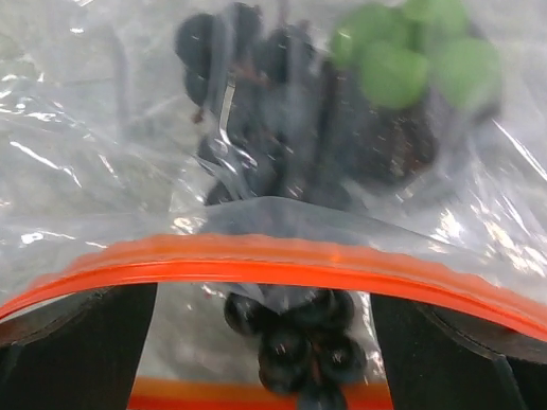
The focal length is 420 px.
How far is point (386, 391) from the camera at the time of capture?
154 mm

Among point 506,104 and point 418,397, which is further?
point 506,104

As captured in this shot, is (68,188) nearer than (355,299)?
No

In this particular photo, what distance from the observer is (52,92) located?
0.215 meters

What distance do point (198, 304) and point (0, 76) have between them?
16.6cm

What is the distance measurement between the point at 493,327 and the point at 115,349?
9.3cm

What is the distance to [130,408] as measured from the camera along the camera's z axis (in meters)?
0.163

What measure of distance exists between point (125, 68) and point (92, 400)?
16.6cm

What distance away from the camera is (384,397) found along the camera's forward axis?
153 millimetres

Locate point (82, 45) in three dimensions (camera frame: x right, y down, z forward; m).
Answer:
(-0.100, -0.084, 0.220)

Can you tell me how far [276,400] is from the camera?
0.158 metres

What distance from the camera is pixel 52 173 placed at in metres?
0.203

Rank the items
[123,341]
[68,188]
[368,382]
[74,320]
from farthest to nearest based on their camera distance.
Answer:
1. [68,188]
2. [368,382]
3. [123,341]
4. [74,320]

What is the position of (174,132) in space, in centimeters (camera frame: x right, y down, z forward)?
(-4.7, -3.4, 19.8)

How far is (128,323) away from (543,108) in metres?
0.181

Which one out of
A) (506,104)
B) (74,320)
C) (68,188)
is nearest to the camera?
(74,320)

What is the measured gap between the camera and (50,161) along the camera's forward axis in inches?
8.06

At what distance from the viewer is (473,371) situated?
0.068 meters

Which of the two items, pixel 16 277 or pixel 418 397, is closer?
pixel 418 397

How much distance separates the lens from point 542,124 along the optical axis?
17.3 centimetres

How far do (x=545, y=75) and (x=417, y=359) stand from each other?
0.149 meters

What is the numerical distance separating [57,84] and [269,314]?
16.4cm

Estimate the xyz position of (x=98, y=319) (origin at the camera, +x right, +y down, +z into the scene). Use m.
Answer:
(-0.043, 0.028, 0.100)
